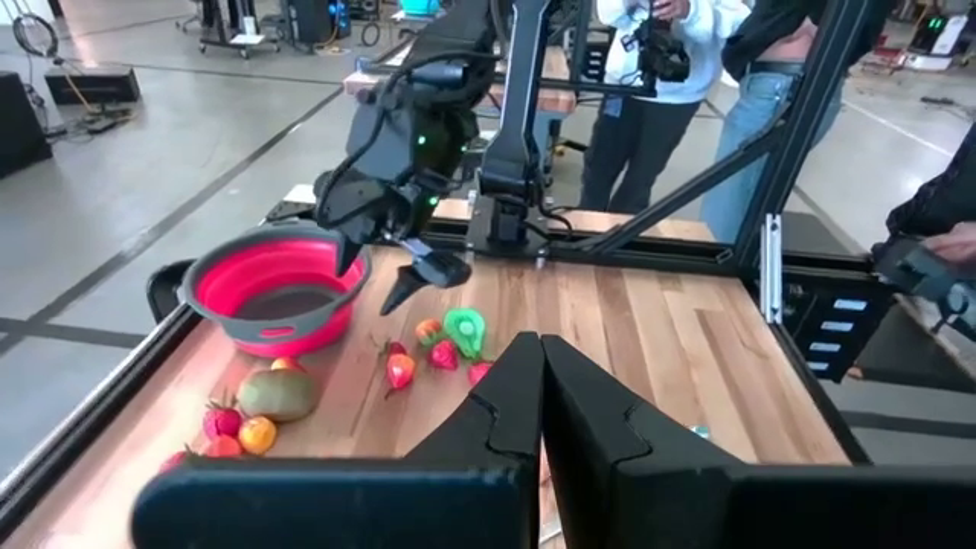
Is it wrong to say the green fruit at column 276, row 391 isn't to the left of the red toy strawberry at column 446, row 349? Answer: yes
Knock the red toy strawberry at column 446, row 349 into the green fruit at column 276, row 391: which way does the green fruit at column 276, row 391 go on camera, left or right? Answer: left
